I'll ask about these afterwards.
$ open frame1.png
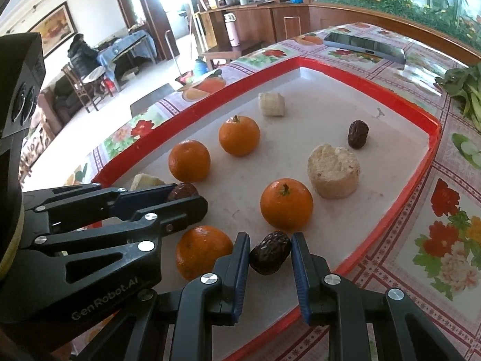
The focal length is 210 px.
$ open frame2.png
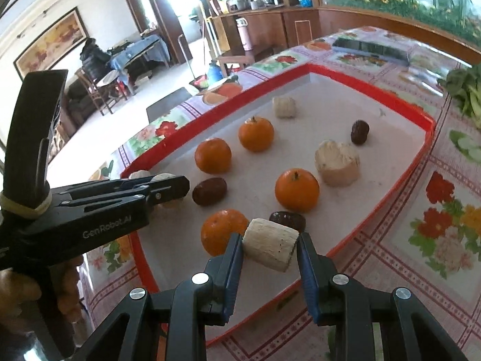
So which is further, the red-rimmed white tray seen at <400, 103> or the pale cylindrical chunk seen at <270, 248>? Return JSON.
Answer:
{"result": "red-rimmed white tray"}
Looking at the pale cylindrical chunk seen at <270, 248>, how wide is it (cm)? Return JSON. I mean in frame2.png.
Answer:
{"result_cm": 2.8}
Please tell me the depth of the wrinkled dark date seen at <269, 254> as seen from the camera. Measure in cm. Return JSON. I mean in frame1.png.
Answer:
{"result_cm": 11.0}
